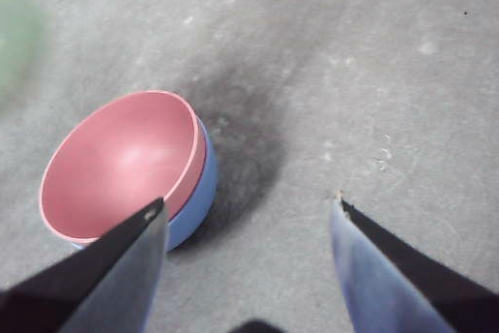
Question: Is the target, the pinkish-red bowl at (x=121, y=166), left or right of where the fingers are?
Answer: left

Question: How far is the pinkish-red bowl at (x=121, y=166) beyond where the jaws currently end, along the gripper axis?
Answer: ~11.0 inches

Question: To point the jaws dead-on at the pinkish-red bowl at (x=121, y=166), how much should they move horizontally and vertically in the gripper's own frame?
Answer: left: 5.0 inches and down: 4.9 inches

